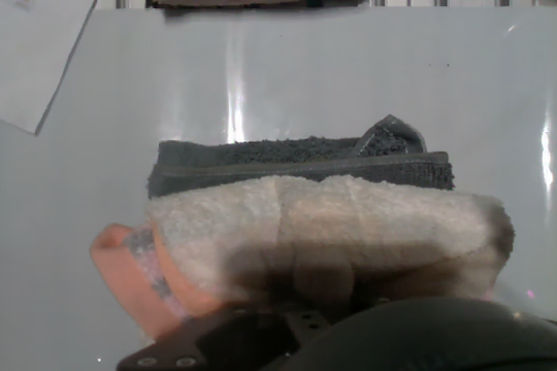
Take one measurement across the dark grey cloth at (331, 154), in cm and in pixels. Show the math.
Real size ≈ 16.6 cm
Edges: (158, 159), (426, 152)
Size in the image = √((426 - 158)² + (159 - 152)²) = 268 px
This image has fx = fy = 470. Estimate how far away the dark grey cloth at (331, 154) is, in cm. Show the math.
Depth = focal length × real size / size in the image = 470 × 16.6 / 268 = 29.1 cm
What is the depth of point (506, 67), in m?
0.336
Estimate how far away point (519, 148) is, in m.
0.333
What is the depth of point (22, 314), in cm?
33.0
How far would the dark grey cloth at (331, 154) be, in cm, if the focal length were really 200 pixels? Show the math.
Depth = focal length × real size / size in the image = 200 × 16.6 / 268 = 12.4 cm
